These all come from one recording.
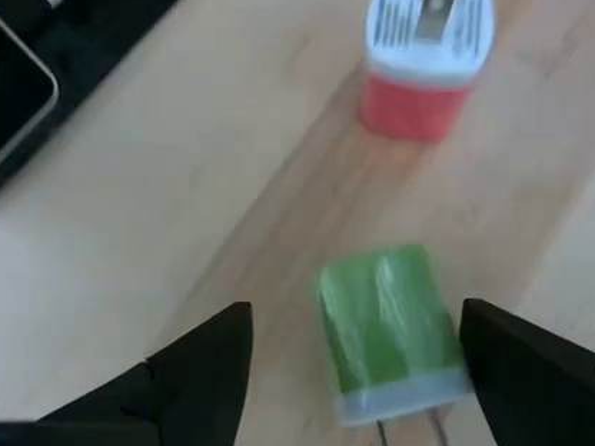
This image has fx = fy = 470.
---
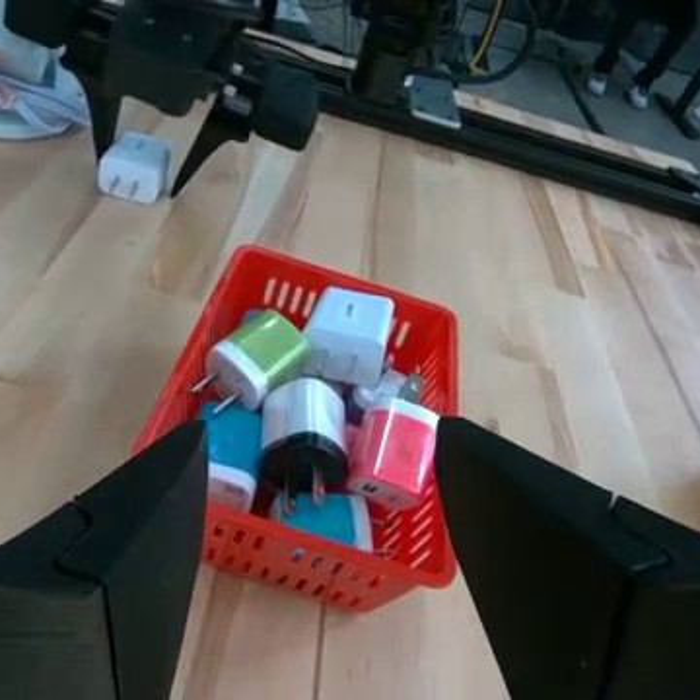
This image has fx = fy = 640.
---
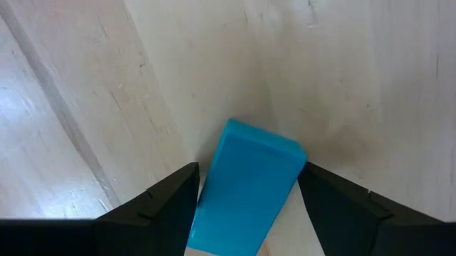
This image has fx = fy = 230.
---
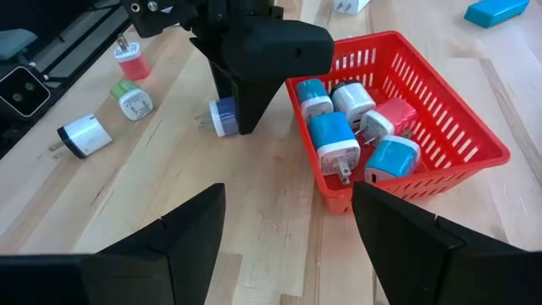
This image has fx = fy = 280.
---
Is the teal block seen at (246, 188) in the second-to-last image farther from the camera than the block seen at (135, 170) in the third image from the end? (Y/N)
N.
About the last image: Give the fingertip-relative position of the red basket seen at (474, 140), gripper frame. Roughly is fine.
12 cm to the right; 0 cm up; 7 cm forward.
